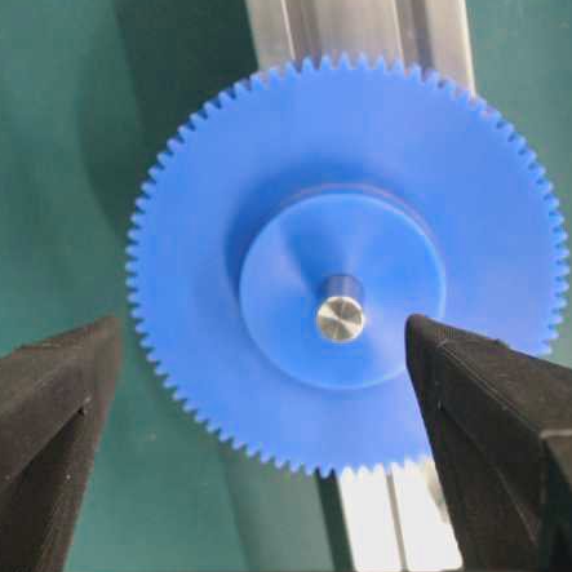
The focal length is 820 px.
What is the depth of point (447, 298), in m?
0.215
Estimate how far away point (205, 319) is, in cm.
22.2
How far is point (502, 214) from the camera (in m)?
0.209
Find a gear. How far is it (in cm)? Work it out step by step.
Pixel: (362, 193)
Edge pixels: (177, 397), (503, 120)
Apparent size = √((503 - 177)² + (397 - 120)²) = 428 px
Real size ≈ 11.5 cm
Distance from the camera = focal length · real size / apparent size = 820 · 11.5 / 428 = 22.0 cm
